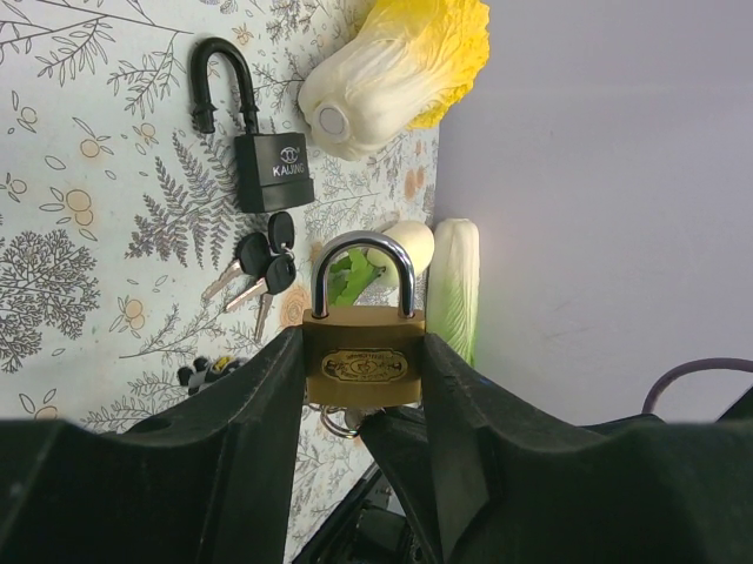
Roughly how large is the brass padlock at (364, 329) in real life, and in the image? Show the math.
Real size ≈ 5.4 cm
Opposite edges: (364, 232), (364, 407)
Apparent size = 407 - 232 = 175 px
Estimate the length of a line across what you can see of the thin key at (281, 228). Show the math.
Real size ≈ 2.8 cm
Opposite edges: (281, 212), (281, 253)
Apparent size = 253 - 212 = 41 px
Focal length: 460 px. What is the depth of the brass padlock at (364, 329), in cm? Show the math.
Depth = focal length · real size / apparent size = 460 · 5.4 / 175 = 14.2 cm
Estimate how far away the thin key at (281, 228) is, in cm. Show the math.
Depth = focal length · real size / apparent size = 460 · 2.8 / 41 = 31.4 cm
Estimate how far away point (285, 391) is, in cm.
9.4
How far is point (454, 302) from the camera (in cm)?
67.2
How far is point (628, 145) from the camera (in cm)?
60.8
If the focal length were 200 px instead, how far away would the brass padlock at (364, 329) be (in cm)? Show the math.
Depth = focal length · real size / apparent size = 200 · 5.4 / 175 = 6.2 cm
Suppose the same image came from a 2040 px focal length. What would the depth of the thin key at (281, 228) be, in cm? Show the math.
Depth = focal length · real size / apparent size = 2040 · 2.8 / 41 = 139.3 cm
